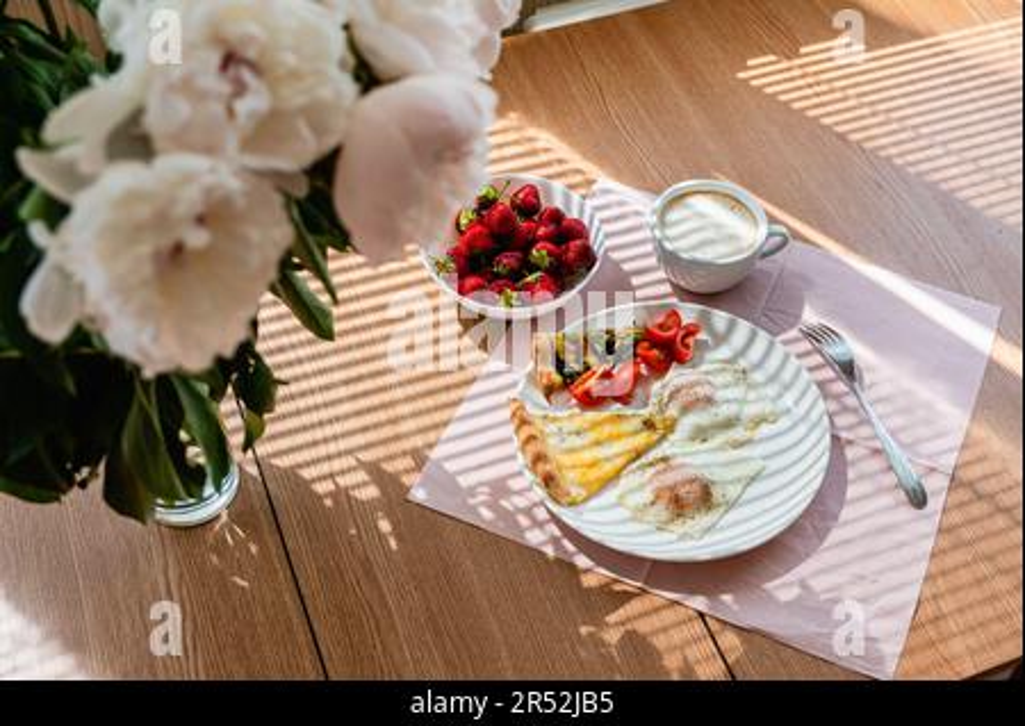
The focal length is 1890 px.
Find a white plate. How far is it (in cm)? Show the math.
Location: (771, 444)
Edge pixels: (602, 542), (807, 374)
Span in the image = √((807 - 602)² + (542 - 374)²) = 265 px
Real span ≈ 21.0 cm
Distance = focal length × real span / span in the image = 1890 × 21.0 / 265 = 149.8 cm
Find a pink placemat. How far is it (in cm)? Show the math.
Location: (857, 497)
Edge pixels: (438, 447), (962, 442)
Span in the image = √((962 - 438)² + (447 - 442)²) = 524 px
Real span ≈ 42.0 cm
Distance = focal length × real span / span in the image = 1890 × 42.0 / 524 = 151.5 cm
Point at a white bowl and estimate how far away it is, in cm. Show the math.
Location: (547, 201)
Edge pixels: (454, 299), (588, 205)
Span in the image = √((588 - 454)² + (299 - 205)²) = 164 px
Real span ≈ 14.3 cm
Distance = focal length × real span / span in the image = 1890 × 14.3 / 164 = 164.8 cm
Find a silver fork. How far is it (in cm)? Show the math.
Location: (853, 381)
Edge pixels: (816, 324), (923, 508)
Span in the image = √((923 - 816)² + (508 - 324)²) = 213 px
Real span ≈ 17.5 cm
Distance = focal length × real span / span in the image = 1890 × 17.5 / 213 = 155.3 cm
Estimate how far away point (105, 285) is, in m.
1.015
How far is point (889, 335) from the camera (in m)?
1.591
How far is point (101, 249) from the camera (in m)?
1.014
